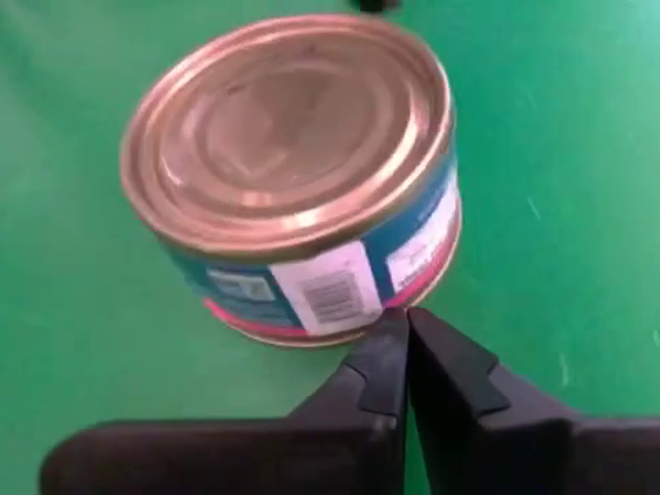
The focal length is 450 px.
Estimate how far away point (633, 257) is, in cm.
11.9
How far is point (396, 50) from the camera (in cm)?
10.5
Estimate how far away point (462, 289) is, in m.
0.121
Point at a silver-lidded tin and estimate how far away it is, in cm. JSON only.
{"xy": [292, 179], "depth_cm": 9.3}
